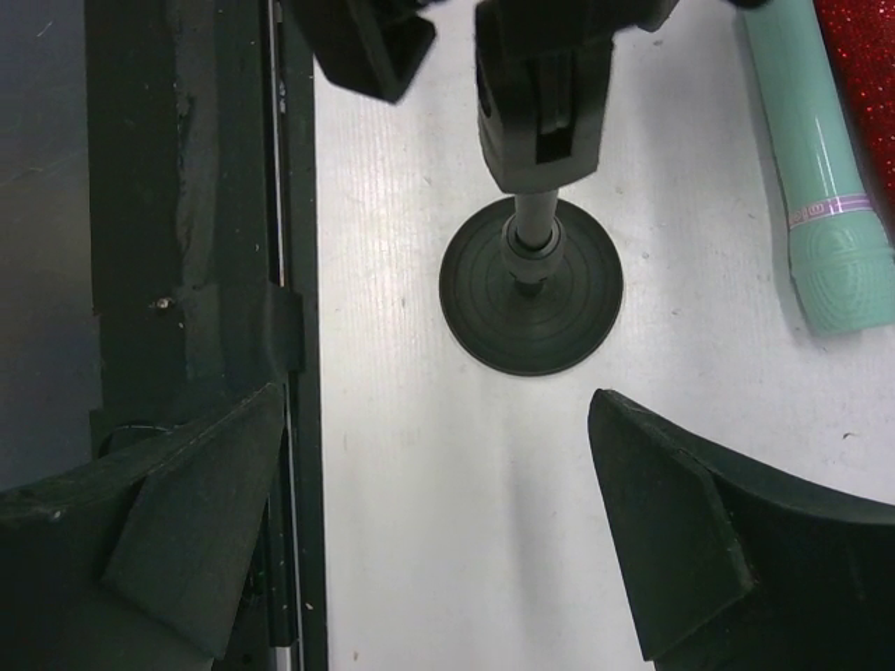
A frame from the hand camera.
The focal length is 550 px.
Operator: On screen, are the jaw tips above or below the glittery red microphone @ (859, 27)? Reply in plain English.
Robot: In the photo, the jaw tips are below the glittery red microphone @ (859, 27).
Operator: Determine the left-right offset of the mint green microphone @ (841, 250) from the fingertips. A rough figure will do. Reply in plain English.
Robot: From here, 21 cm right.
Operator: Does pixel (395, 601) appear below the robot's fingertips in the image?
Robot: Yes.
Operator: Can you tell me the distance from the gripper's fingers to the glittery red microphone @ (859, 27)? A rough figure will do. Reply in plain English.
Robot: It measures 32 cm.
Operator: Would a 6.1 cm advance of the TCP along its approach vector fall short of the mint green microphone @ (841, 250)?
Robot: yes
